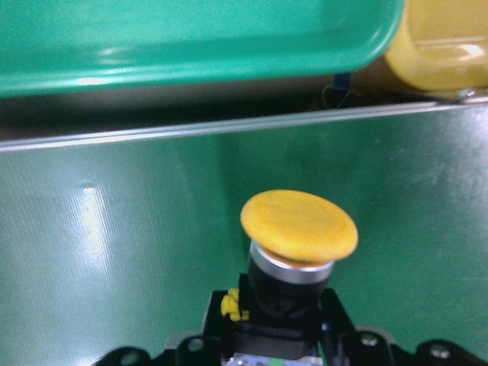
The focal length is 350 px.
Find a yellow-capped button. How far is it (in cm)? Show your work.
Position in the image: (299, 226)
Endpoints: (242, 208), (355, 245)
Size in the image = sqrt((355 - 242)**2 + (245 - 208)**2) = 119 px
Real size ~ 4.5 cm
Distance = focal length * real size / size in the image = 350 * 4.5 / 119 = 13.2 cm
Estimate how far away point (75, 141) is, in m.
0.153
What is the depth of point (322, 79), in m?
0.215
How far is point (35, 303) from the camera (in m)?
0.177
